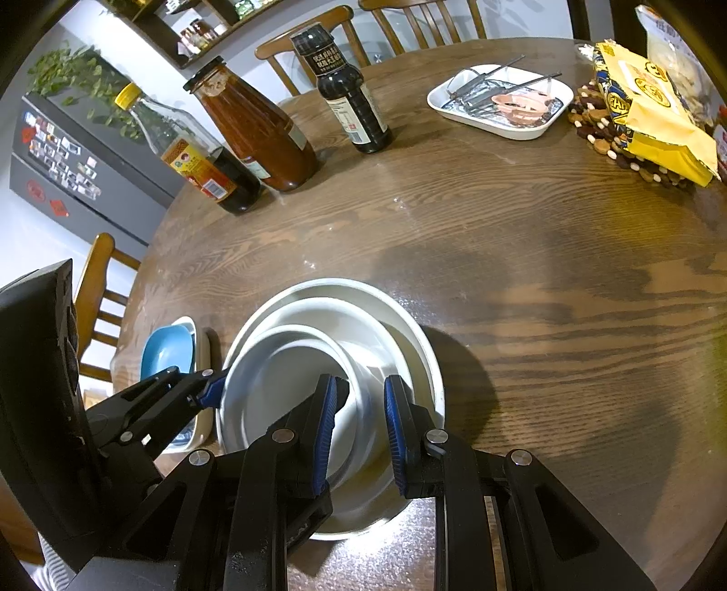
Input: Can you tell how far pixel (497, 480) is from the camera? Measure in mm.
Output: 63
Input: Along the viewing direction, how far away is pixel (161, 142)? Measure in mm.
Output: 215
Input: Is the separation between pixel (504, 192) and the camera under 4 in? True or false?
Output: false
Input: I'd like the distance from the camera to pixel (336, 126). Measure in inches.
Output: 13.0
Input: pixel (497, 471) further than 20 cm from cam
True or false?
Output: false
